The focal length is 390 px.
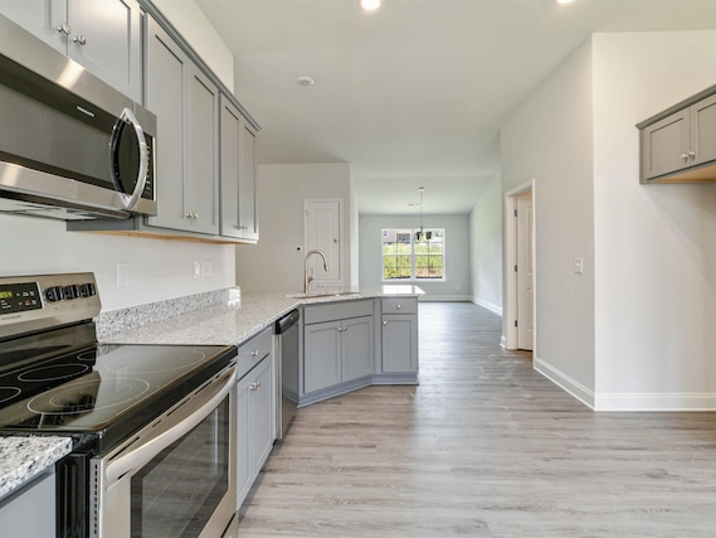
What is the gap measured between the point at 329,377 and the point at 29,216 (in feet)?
7.69

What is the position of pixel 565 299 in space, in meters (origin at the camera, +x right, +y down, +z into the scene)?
(1.84, 0.27, 3.41)

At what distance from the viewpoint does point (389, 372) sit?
3658mm

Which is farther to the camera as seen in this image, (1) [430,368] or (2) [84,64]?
(1) [430,368]

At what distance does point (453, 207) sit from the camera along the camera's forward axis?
10.8 m

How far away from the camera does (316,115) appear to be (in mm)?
4551

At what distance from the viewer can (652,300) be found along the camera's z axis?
294cm

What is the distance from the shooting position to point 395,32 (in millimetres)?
2892

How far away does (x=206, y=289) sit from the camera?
9.00 feet

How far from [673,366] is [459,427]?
1.76 meters

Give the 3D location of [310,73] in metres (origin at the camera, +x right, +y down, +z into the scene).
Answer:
(-0.44, -1.79, 3.56)

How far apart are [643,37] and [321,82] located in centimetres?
265

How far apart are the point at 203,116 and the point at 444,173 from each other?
6.34m

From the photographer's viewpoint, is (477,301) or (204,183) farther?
(477,301)

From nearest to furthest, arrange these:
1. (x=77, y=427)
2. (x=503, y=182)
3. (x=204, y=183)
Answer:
(x=77, y=427)
(x=204, y=183)
(x=503, y=182)

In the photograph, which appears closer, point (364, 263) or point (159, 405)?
point (159, 405)

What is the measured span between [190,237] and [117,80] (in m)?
0.81

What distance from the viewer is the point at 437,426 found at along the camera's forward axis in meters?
2.72

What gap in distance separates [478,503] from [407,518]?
37 cm

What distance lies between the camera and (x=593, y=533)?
1633mm

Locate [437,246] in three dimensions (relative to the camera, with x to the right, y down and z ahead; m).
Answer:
(2.43, -0.69, 11.85)

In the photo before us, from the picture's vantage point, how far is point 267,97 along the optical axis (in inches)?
161

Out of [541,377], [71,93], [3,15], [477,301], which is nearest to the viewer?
[3,15]
